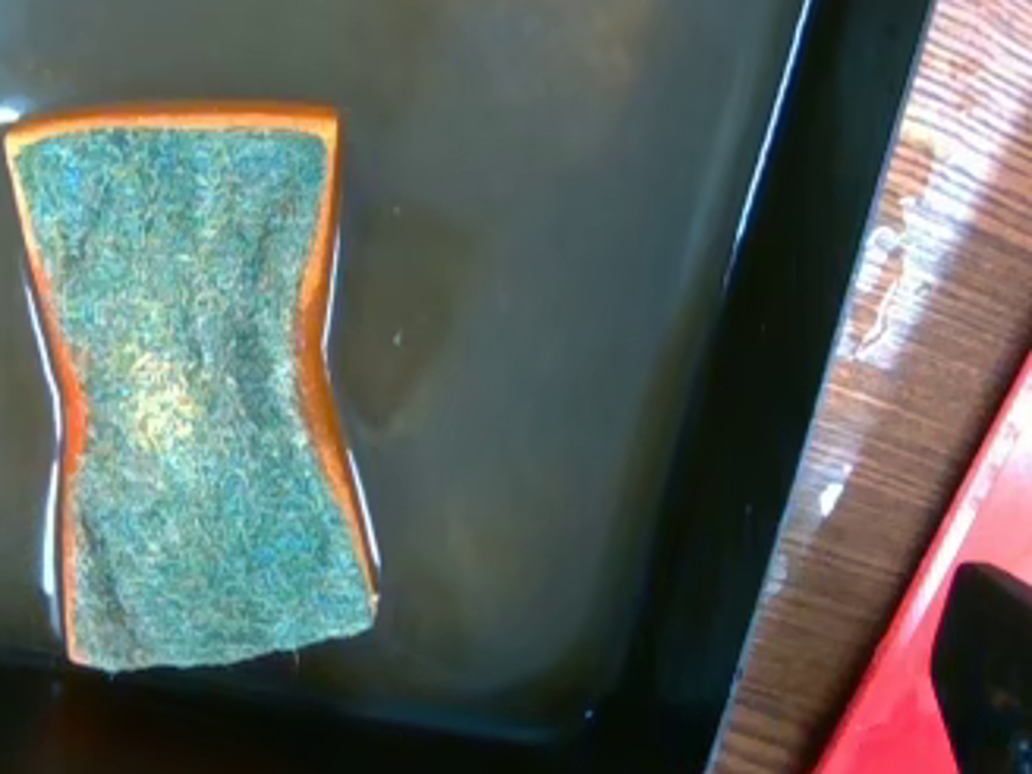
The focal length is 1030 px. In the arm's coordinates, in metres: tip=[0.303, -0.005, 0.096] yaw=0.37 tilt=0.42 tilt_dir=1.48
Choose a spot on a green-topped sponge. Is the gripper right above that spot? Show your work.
Green-topped sponge: pixel (193, 385)
Where the gripper would land: (324, 414)
Error right in the image ~ -0.023 m
Error up in the image ~ 0.006 m
Image right, in the arm's axes = (cos(yaw), sin(yaw)) = (cos(0.37), sin(0.37)) = (0.932, 0.362)
Image up, in the arm's axes = (-sin(yaw), cos(yaw)) = (-0.362, 0.932)
Move = error right * image right + error up * image up = -0.023 * (0.932, 0.362) + 0.006 * (-0.362, 0.932) = (-0.024, -0.003) m
New position = tip + move = (0.303, -0.005) + (-0.024, -0.003) = (0.279, -0.008) m
Distance to move = sqrt((-0.024)**2 + (-0.003)**2) = 0.024 m
Lined up (within 0.02 m)? 0.024 >= 0.02, so no
